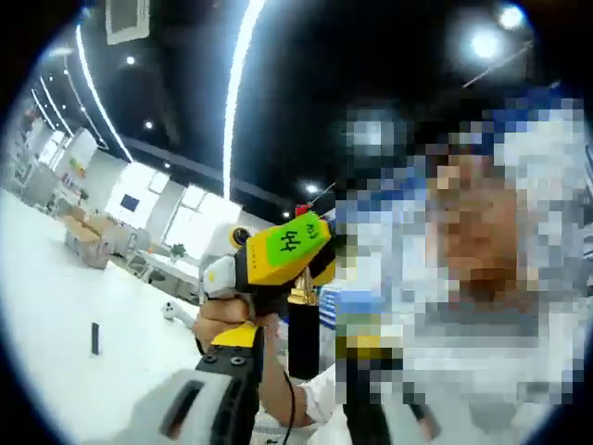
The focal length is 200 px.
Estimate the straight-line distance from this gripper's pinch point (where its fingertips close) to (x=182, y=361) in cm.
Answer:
36.4

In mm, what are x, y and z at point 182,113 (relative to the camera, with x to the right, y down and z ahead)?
(-1983, -2012, 2377)

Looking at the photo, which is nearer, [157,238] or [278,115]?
[278,115]

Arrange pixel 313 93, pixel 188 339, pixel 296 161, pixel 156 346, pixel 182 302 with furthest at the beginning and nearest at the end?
pixel 296 161
pixel 313 93
pixel 182 302
pixel 188 339
pixel 156 346

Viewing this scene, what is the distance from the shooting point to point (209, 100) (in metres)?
2.098

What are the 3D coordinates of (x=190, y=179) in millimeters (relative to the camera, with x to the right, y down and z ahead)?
(-2860, -1396, 4337)

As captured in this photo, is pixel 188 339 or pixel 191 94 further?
pixel 191 94

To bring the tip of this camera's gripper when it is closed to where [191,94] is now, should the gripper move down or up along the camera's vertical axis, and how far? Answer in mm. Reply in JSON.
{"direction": "up", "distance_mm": 2090}

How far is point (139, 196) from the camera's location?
380.8cm

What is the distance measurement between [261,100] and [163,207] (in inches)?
147.60

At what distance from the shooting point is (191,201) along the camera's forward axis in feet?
14.331

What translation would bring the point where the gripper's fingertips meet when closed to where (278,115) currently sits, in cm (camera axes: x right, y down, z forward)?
(-29.9, -161.8, 212.6)

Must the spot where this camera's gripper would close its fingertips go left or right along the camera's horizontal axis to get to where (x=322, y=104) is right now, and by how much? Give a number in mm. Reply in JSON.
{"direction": "right", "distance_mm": 261}

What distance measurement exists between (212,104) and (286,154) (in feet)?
4.747

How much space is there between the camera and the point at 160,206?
402.0cm

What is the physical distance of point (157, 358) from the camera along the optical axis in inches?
9.55

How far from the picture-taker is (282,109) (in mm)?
2152

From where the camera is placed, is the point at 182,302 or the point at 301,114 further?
the point at 301,114

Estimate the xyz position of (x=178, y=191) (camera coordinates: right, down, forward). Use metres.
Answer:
(-3.197, -1.094, 4.290)

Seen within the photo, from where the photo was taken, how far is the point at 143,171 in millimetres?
3941

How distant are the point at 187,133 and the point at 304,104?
2.328 meters

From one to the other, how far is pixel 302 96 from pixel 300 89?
0.111m

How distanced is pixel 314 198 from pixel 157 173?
4.330 metres

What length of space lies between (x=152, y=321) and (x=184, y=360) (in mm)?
191

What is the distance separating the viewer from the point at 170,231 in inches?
156.93

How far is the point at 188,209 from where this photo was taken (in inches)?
168.82

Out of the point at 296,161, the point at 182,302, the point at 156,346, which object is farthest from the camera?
the point at 296,161
